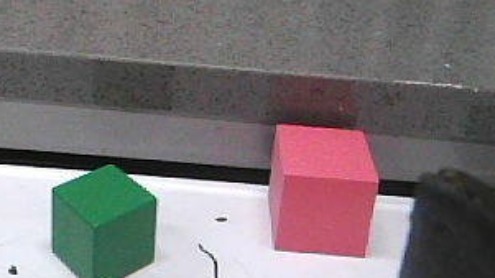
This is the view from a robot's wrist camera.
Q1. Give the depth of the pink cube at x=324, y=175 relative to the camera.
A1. 505mm

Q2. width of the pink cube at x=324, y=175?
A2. 68mm

